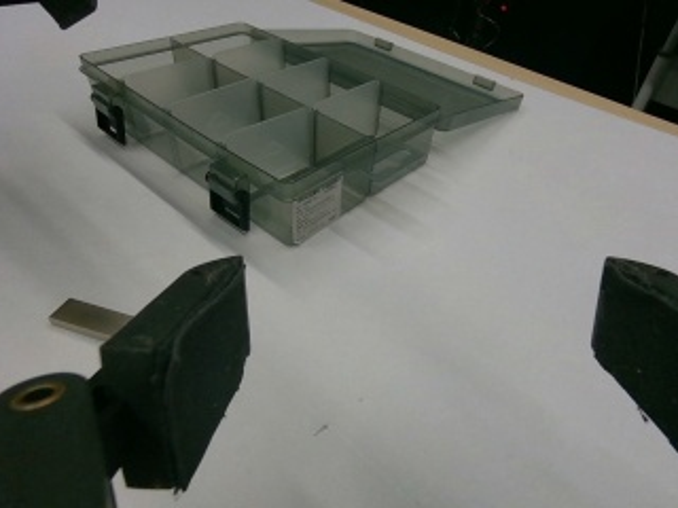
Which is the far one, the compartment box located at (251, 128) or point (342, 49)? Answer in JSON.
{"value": "point (342, 49)"}

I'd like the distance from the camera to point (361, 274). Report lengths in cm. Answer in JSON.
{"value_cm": 22.8}

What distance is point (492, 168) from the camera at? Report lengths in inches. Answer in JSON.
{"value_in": 12.1}

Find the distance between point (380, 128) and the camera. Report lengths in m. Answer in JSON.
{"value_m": 0.320}

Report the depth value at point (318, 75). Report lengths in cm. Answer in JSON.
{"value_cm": 32.4}

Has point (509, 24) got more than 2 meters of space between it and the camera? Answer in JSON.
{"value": false}

